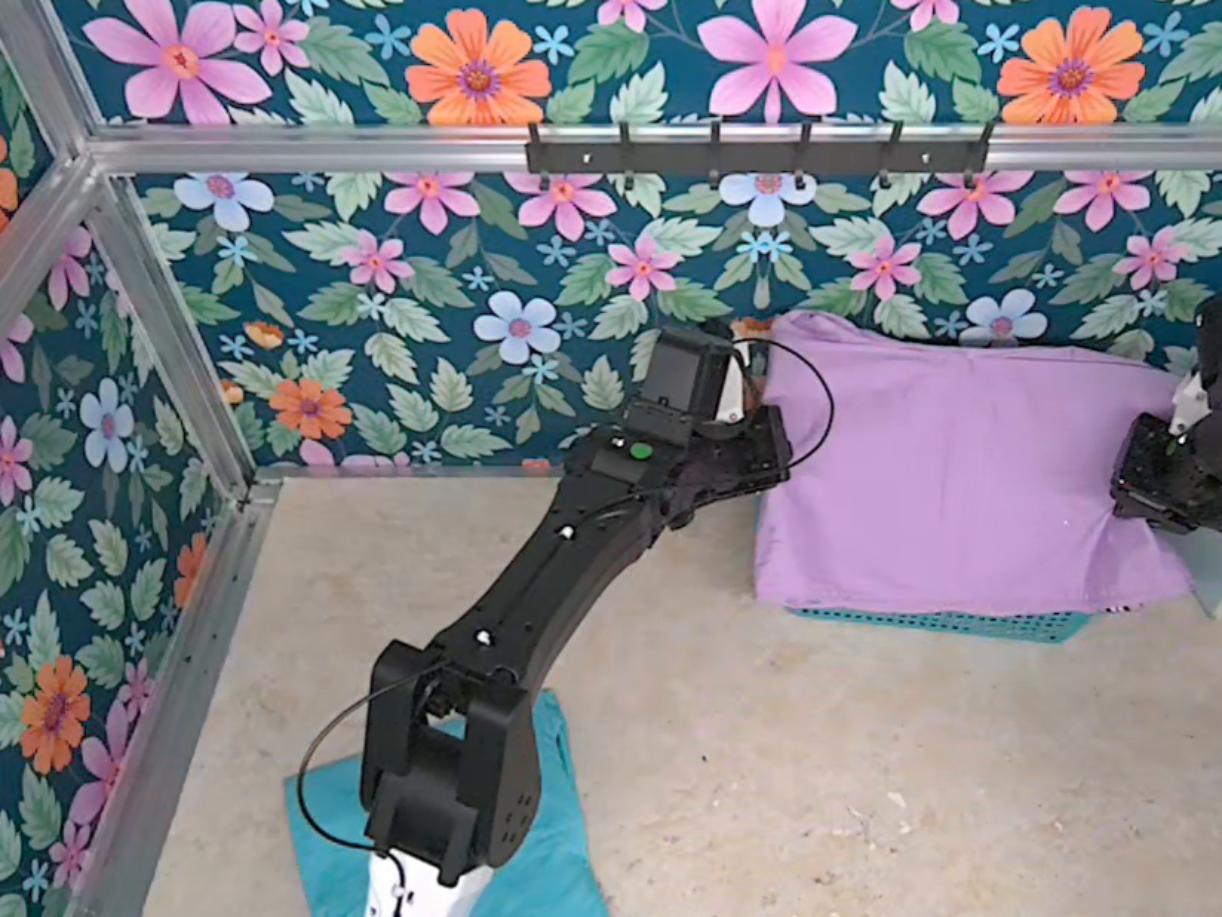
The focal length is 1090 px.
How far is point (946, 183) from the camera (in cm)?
100.2
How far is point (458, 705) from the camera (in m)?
0.653
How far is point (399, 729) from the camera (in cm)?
62.2
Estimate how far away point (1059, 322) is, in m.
1.118
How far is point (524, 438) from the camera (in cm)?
123.7
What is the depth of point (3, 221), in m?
0.872
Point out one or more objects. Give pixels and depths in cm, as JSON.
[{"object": "black hook rail", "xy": [626, 156], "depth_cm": 94.3}]
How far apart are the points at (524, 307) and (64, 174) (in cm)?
41.0
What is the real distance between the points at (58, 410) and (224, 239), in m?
0.223
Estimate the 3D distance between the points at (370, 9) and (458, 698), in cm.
58.3
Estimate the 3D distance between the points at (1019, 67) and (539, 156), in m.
0.414
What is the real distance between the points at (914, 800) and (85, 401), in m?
0.841
